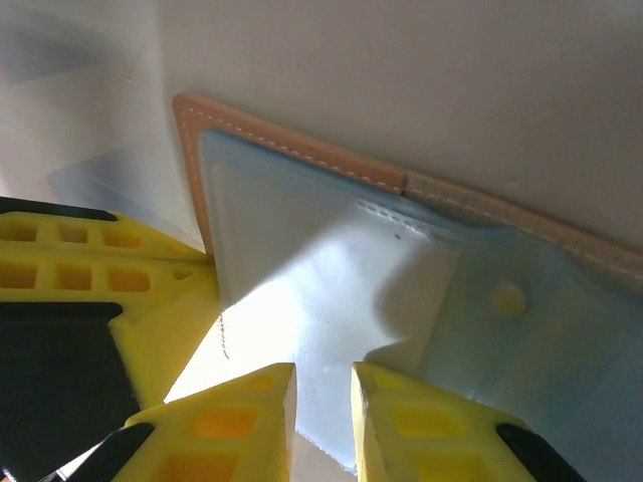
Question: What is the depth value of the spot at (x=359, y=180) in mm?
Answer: 73 mm.

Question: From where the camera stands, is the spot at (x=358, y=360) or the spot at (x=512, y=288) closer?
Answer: The spot at (x=512, y=288).

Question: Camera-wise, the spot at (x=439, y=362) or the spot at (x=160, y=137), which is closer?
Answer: The spot at (x=439, y=362).

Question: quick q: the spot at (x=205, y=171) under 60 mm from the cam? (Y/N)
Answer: N.

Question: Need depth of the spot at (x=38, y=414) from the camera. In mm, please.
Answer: 88 mm.

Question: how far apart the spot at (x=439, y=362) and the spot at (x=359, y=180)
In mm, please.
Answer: 40 mm.

